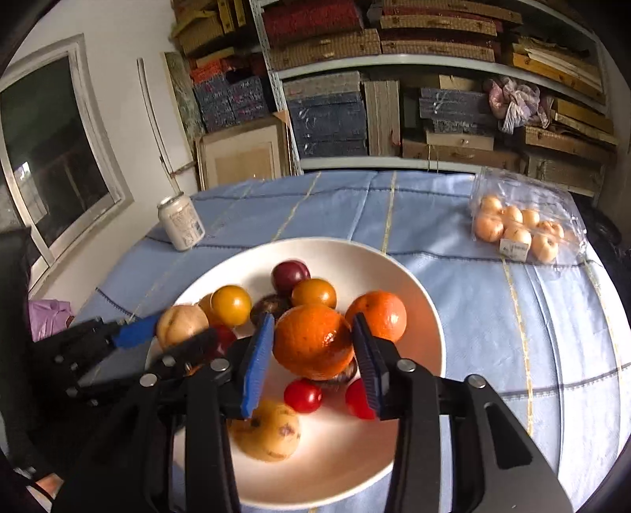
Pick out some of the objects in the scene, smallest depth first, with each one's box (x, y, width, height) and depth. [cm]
yellow potato: [229, 399, 72, 63]; 11.2 cm
white bowl: [174, 238, 272, 272]; 12.2 cm
red cherry tomato: [345, 378, 31, 42]; 13.5 cm
yellow potato: [156, 305, 53, 45]; 14.1 cm
red cherry tomato: [284, 379, 38, 35]; 14.3 cm
small orange tomato: [211, 285, 41, 43]; 19.5 cm
small orange tomato: [291, 278, 46, 31]; 20.1 cm
red cherry tomato: [271, 260, 39, 36]; 22.6 cm
white soda can: [157, 192, 48, 59]; 34.2 cm
metal shelf: [300, 156, 183, 18]; 114.9 cm
wooden picture frame: [196, 116, 95, 74]; 116.9 cm

